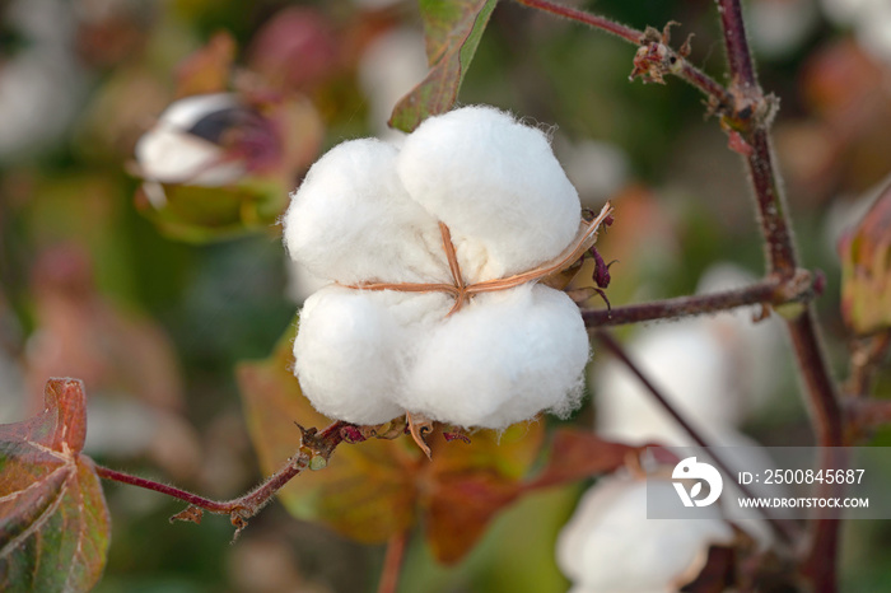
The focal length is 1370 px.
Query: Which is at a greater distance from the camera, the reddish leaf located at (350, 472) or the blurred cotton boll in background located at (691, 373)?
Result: blurred cotton boll in background
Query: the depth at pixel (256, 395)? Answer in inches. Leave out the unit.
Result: 14.5
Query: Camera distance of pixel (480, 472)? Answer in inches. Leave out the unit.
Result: 15.2
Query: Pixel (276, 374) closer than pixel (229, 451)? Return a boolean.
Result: true
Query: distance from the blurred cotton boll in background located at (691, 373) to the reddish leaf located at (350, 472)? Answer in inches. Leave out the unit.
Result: 6.8
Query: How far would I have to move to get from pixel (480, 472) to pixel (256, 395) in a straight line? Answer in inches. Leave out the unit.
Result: 2.6
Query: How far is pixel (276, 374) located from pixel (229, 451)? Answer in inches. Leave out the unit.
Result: 9.8
